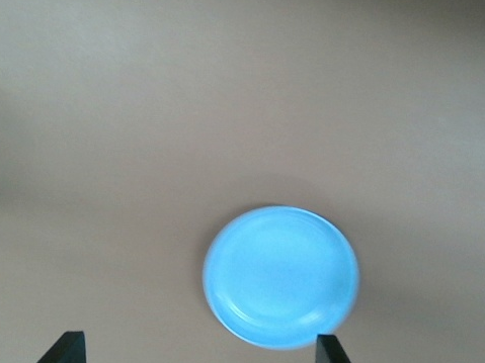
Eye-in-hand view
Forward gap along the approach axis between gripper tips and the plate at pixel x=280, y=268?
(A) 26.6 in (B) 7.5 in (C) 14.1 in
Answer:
C
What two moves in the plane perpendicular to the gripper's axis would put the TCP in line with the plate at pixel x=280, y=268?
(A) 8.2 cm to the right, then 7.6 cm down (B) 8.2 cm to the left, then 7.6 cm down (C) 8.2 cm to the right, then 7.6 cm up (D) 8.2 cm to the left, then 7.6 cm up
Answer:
A
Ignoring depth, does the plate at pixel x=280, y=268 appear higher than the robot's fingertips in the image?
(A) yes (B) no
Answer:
A
